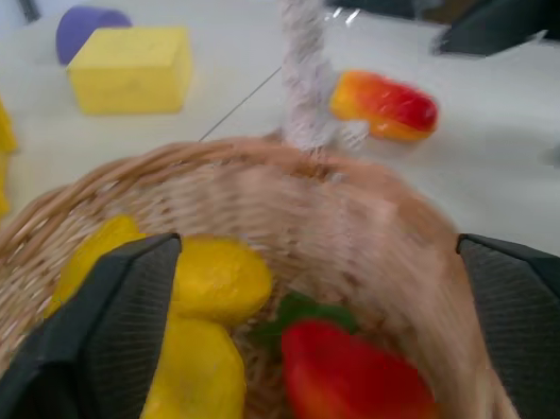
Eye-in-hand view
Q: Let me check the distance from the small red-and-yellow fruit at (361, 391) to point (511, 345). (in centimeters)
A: Approximately 7.4 centimeters
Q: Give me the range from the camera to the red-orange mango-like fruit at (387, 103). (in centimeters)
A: Approximately 36.0 centimeters
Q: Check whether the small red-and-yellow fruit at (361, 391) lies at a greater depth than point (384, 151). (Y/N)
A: N
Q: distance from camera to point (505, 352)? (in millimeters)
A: Approximately 80 millimeters
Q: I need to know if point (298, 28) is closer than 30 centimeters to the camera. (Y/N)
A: Y
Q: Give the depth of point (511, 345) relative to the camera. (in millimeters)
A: Approximately 78 millimeters
